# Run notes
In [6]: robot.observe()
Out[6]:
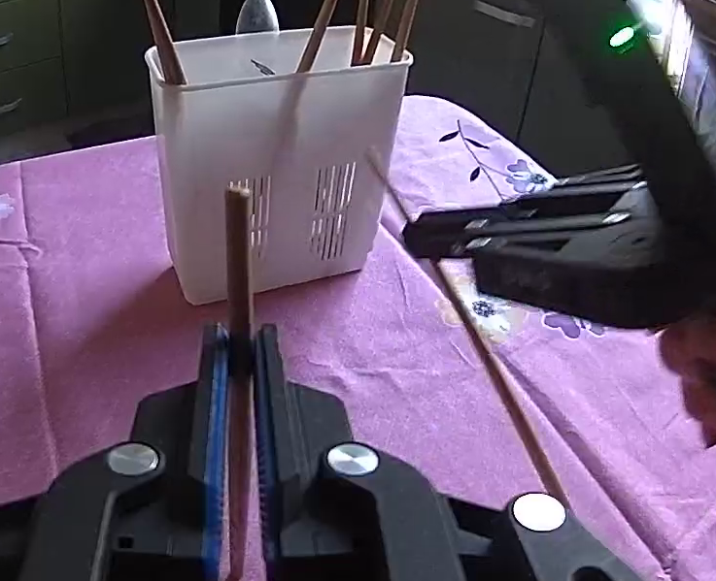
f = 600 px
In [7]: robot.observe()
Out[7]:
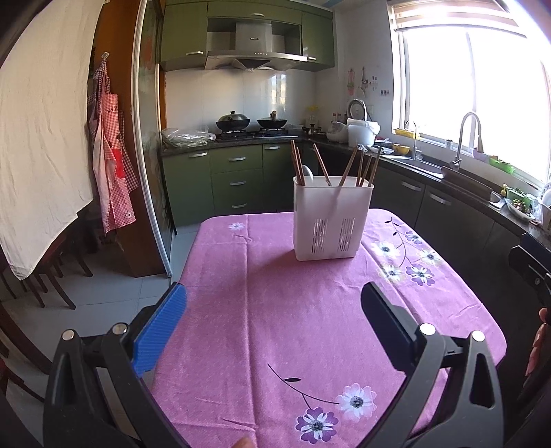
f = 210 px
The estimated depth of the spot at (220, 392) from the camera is 19.1 cm.
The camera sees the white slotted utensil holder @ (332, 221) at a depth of 37.5 cm.
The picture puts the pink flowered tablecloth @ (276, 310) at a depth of 31.2 cm.
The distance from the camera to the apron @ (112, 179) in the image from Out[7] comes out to 88.4 cm.
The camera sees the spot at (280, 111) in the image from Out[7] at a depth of 217.6 cm.
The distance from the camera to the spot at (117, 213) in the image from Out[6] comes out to 43.3 cm.
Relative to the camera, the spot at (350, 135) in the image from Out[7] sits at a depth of 141.1 cm.
